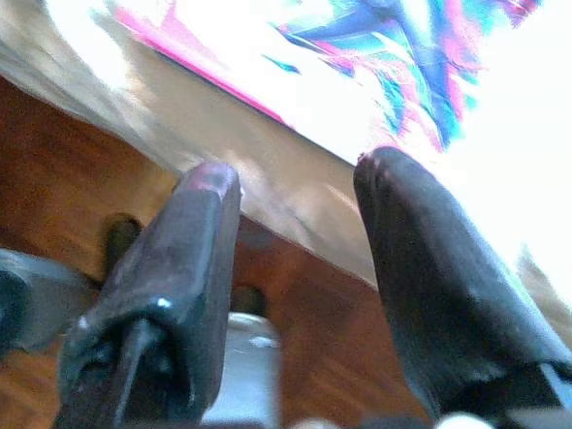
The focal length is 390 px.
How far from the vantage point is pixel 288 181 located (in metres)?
0.281

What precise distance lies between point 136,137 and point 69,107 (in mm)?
81

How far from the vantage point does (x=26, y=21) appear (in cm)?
27.2

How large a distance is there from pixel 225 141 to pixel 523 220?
0.218 meters

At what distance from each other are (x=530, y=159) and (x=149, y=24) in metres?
0.269

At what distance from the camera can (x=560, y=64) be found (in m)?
0.252

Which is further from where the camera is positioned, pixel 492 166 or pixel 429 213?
pixel 492 166

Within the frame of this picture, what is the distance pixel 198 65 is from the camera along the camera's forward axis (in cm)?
24.9

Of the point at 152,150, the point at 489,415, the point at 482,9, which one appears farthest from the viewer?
the point at 152,150

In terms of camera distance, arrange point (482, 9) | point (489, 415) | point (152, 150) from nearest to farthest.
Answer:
1. point (489, 415)
2. point (482, 9)
3. point (152, 150)

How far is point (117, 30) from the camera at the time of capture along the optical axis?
0.260 metres

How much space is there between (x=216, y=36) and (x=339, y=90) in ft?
0.284

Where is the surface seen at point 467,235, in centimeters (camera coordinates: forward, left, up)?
(6.1, -2.9, -0.3)

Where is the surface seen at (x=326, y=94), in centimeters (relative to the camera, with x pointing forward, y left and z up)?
(24.7, -2.6, 7.7)

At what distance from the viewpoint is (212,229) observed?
0.213 feet

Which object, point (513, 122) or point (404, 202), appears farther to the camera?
point (513, 122)

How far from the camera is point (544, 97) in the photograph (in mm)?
252

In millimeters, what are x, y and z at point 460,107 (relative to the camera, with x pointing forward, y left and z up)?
(245, -113, 70)

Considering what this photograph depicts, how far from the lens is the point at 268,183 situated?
28.7cm

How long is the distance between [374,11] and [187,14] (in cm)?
12.0

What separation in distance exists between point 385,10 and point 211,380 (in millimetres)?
247

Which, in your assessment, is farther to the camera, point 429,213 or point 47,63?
point 47,63

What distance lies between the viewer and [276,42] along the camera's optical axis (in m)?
0.246
